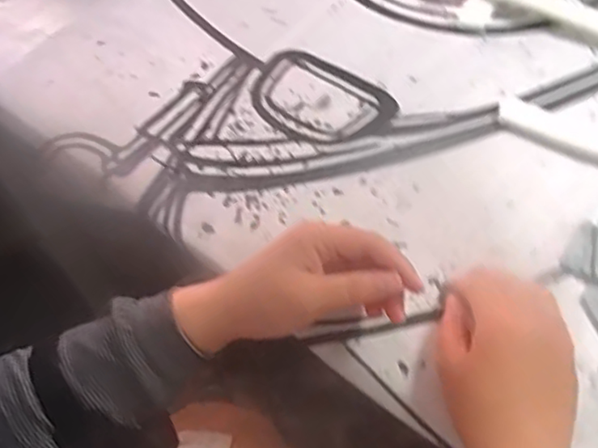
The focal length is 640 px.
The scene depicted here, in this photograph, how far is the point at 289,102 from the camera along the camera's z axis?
580 mm

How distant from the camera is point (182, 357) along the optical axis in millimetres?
440

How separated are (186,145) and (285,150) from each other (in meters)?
0.09

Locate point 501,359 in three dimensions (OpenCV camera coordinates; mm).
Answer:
(119, 80, 376)

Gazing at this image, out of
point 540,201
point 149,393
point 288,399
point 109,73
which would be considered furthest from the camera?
point 288,399

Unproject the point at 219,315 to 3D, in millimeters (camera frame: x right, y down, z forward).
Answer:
(-53, 61, 424)

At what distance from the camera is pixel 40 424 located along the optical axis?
0.44 m

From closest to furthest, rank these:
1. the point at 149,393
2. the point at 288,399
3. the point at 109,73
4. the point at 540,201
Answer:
the point at 149,393, the point at 540,201, the point at 109,73, the point at 288,399

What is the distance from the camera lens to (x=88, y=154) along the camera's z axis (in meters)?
0.56

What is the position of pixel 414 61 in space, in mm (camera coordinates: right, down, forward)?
(109, -154, 603)

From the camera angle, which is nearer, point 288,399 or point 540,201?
point 540,201

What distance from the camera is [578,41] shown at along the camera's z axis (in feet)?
2.04

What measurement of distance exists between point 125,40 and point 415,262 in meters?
0.36

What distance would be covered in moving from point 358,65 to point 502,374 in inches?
13.21

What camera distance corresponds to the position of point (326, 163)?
0.54 metres

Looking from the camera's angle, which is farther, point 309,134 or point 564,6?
point 564,6

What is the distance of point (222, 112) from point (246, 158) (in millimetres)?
58

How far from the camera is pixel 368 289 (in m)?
0.40

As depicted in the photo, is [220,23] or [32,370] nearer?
[32,370]

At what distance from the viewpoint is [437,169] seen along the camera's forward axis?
0.54 m

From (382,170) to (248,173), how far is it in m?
0.11

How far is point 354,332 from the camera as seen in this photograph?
18.16 inches

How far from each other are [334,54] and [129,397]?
1.189 ft
